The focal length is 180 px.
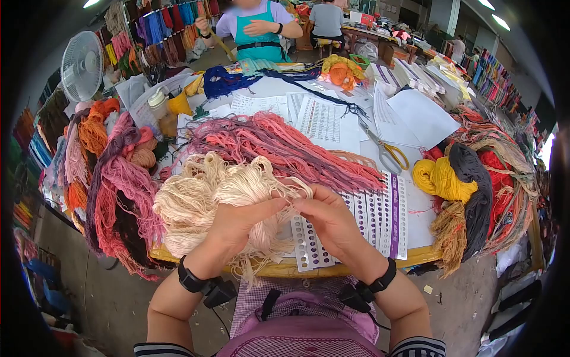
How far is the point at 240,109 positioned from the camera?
60.8 cm

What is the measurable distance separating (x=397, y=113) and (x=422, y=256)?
21.59 inches

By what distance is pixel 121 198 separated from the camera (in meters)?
0.356

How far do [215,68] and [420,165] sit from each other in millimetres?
936

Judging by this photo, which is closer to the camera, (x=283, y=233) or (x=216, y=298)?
(x=216, y=298)

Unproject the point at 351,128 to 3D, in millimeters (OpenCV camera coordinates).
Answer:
(216, -165, 557)

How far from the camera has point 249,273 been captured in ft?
1.086

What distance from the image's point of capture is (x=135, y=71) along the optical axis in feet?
5.485

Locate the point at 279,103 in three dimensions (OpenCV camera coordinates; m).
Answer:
(-0.023, -0.278, 0.633)

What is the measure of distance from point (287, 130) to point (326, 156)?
0.143 m

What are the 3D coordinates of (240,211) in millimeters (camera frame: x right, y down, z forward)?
(-59, 43, 230)

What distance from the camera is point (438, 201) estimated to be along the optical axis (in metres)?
0.400

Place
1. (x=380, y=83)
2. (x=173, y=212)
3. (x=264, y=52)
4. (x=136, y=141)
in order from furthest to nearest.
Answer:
(x=264, y=52)
(x=380, y=83)
(x=136, y=141)
(x=173, y=212)

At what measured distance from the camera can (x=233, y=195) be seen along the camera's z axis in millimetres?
230

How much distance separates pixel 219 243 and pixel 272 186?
4.27 inches

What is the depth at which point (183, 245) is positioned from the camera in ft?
1.010

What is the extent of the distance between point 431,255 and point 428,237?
0.170ft

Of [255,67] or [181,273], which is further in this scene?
[255,67]

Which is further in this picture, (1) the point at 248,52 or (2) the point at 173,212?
(1) the point at 248,52

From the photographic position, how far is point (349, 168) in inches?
17.63

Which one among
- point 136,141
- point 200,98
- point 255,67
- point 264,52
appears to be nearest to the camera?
point 136,141

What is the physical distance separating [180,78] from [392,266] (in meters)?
0.824

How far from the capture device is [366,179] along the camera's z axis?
1.425 ft
